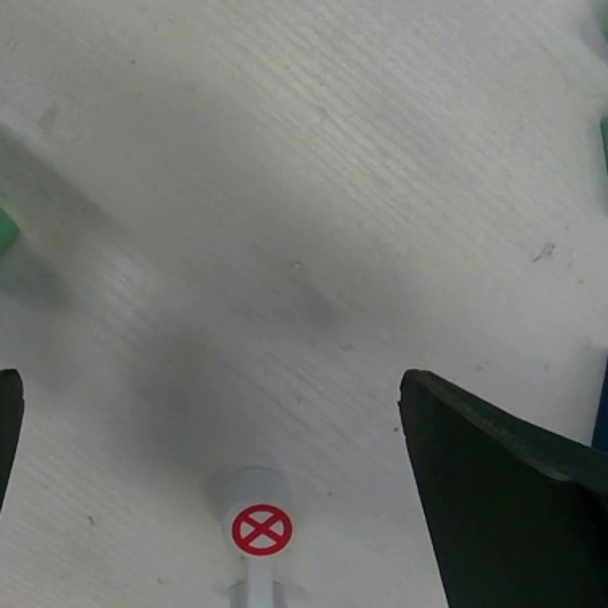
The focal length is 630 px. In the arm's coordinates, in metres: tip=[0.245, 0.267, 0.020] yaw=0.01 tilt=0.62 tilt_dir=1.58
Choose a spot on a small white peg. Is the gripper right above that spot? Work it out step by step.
Small white peg: pixel (257, 551)
Where the gripper would land: (217, 325)
Error right in the picture ≈ 0.011 m
Error up in the picture ≈ -0.065 m
Picture right, in the arm's axes = (cos(yaw), sin(yaw)) = (cos(0.01), sin(0.01)) = (1.000, 0.010)
Picture up, in the arm's axes = (-sin(yaw), cos(yaw)) = (-0.010, 1.000)
Move = error right × picture right + error up × picture up = 0.011 × (1.000, 0.010) + (-0.065) × (-0.010, 1.000) = (0.012, -0.065) m
Target = tip + move = (0.245, 0.267) + (0.012, -0.065) = (0.257, 0.202) m
Length of the move = √(0.012² + (-0.065)²) = 0.066 m
Lined up (within 0.02 m)? 0.066 ≥ 0.02, so no
